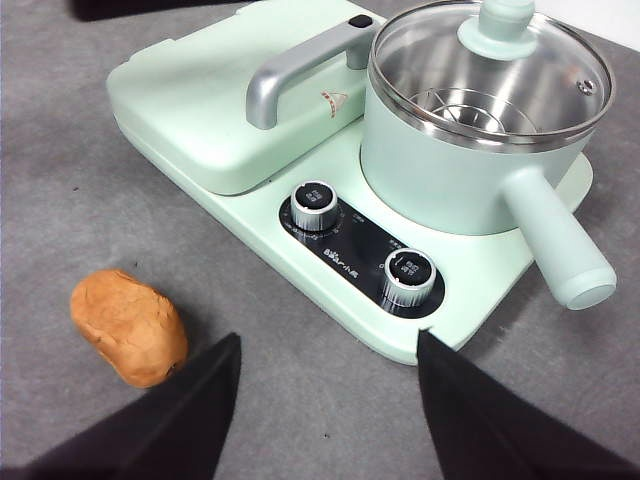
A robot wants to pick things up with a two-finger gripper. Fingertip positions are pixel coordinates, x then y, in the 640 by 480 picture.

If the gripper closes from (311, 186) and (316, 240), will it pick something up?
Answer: Yes

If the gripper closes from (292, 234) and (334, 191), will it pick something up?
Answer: No

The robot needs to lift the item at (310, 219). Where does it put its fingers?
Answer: [[298, 175], [311, 255]]

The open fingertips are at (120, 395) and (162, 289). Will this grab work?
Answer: Yes

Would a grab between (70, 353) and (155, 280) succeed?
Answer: Yes

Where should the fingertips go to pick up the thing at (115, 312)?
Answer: [[89, 372], [179, 296]]

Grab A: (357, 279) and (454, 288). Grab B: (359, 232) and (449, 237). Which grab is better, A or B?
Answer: A

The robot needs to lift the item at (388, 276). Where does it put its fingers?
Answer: [[366, 267], [447, 295]]

